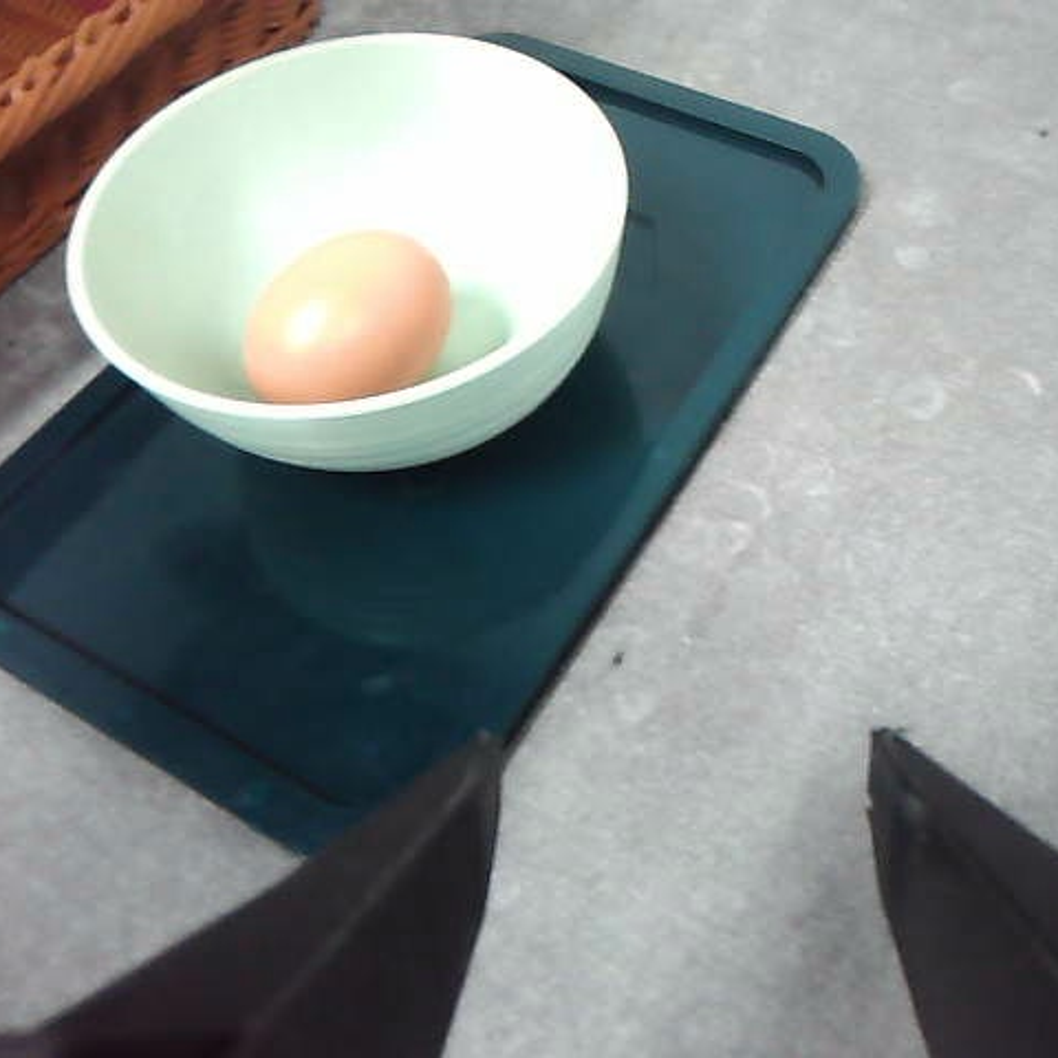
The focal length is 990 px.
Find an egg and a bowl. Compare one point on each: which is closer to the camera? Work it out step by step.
Egg: pixel (349, 325), depth ≈ 24.6 cm
Bowl: pixel (457, 144), depth ≈ 28.4 cm
Depths: 24.6 < 28.4
Answer: egg
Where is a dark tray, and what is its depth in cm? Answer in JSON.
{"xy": [292, 633], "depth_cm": 24.6}
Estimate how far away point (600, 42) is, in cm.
37.2
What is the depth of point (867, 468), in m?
0.273
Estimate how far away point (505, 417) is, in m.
0.240
